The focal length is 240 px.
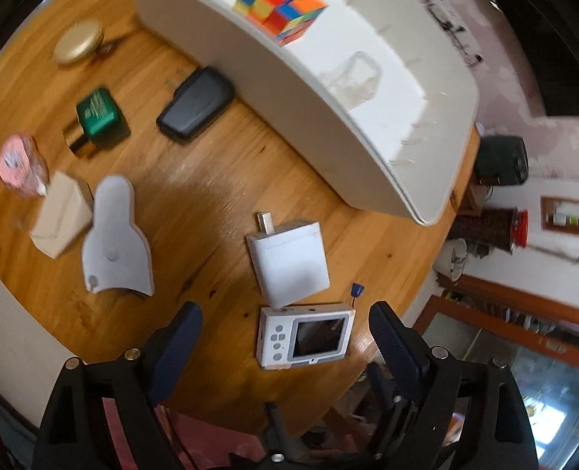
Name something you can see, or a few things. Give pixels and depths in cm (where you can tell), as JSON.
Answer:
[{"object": "pink round pack", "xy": [18, 163]}, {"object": "white bin", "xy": [282, 98], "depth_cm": 13.2}, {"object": "green bottle", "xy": [97, 113], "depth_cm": 9.6}, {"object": "white charger block", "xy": [288, 262], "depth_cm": 16.6}, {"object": "colour cube", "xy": [280, 10]}, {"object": "clear little container", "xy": [355, 79]}]

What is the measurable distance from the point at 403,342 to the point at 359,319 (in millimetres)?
177

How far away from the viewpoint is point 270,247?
16.0cm

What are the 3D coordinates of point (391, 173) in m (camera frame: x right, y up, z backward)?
(0.062, 0.037, -0.131)

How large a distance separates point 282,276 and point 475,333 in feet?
4.776

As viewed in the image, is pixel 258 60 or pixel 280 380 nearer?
pixel 258 60

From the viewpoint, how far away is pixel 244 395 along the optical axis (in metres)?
0.198

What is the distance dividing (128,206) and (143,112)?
75 mm

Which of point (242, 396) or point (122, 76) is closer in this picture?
point (122, 76)

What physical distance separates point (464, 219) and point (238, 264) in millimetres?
1338

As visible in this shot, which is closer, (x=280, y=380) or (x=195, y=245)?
(x=195, y=245)

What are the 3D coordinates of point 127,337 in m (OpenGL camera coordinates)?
(-0.134, -0.084, -0.149)

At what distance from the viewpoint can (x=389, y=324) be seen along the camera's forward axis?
0.089m

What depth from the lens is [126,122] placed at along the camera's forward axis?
0.435 feet

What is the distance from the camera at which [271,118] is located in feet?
0.537

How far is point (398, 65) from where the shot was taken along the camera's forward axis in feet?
0.749

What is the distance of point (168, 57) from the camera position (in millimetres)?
136

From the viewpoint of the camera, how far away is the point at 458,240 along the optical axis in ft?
3.854
